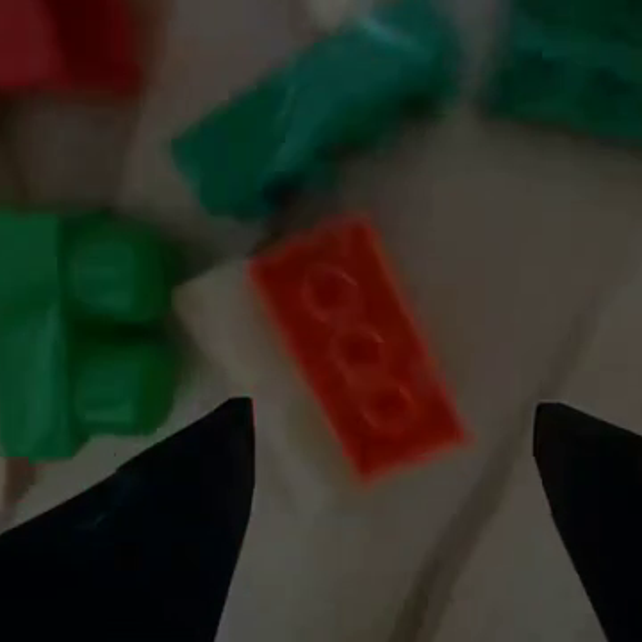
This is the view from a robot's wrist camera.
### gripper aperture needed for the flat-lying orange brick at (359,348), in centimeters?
3.0 cm or so.

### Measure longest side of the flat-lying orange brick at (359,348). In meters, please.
close to 0.062 m

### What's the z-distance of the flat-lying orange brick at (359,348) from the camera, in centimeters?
Approximately 14.1 cm.

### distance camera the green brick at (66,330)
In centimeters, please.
About 13.1 cm.

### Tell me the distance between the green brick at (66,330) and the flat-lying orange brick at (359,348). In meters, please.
I get 0.068 m.

